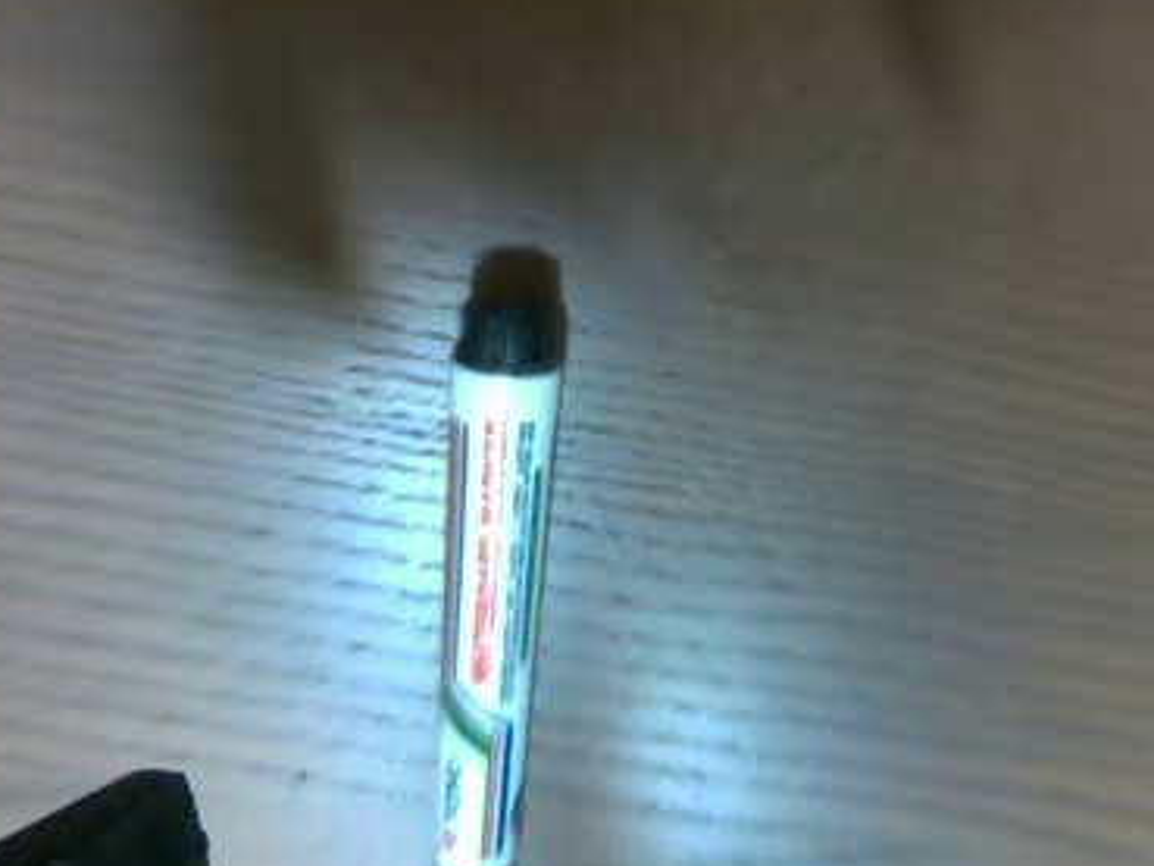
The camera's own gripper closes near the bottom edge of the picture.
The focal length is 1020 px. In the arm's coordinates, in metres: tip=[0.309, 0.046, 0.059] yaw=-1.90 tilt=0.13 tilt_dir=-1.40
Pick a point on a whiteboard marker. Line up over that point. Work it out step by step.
Whiteboard marker: pixel (501, 426)
Spot straight below the gripper: (605, 506)
Gap right in the picture: about -0.015 m
Gap up in the picture: about 0.019 m
Picture right, in the arm's axes = (cos(yaw), sin(yaw)) = (cos(-1.90), sin(-1.90)) = (-0.323, -0.946)
Picture up, in the arm's axes = (-sin(yaw), cos(yaw)) = (0.946, -0.323)
Move = gap right * picture right + gap up * picture up = -0.015 * (-0.323, -0.946) + 0.019 * (0.946, -0.323) = (0.023, 0.008) m
New position = tip + move = (0.309, 0.046) + (0.023, 0.008) = (0.332, 0.054) m
Length of the move = sqrt(0.023^2 + 0.008^2) = 0.024 m
Lined up before the move (within 0.02 m)? 0.024 >= 0.02, so no
